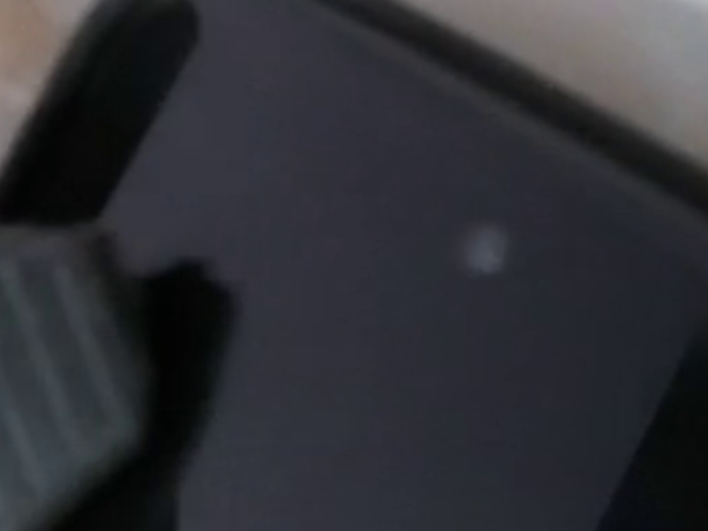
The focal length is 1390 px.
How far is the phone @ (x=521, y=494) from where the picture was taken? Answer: 9.0 centimetres.
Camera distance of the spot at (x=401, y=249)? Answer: 9.7 centimetres.
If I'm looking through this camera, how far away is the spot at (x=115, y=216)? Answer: 10.9 centimetres.
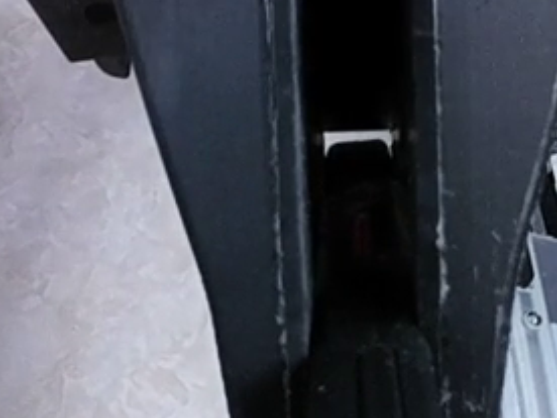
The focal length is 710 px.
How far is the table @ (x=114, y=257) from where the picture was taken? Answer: 38.2 centimetres.
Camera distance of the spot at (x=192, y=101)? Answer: 7.1 centimetres.
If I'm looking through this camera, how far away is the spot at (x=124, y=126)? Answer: 45.6 centimetres.
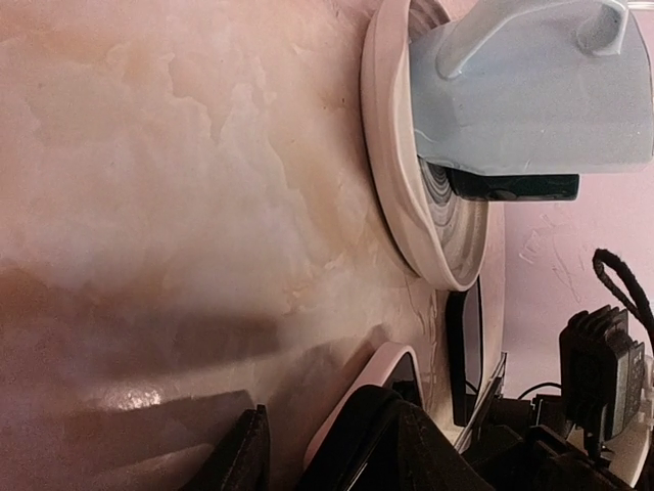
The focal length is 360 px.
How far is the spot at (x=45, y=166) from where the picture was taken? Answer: 5.2 centimetres.
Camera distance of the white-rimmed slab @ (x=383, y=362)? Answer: 14.3 centimetres.
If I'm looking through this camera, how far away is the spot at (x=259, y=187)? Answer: 10.1 centimetres.
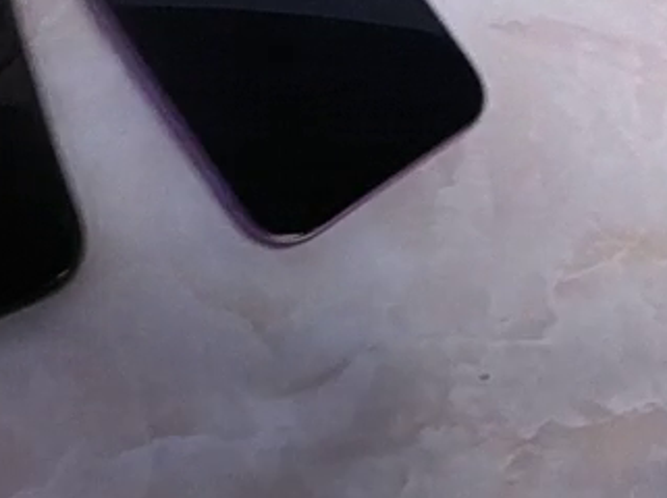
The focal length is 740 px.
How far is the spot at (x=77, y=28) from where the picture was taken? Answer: 15.5 centimetres.
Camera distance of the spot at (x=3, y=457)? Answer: 13.2 centimetres.
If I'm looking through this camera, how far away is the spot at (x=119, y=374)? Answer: 14.3 centimetres.
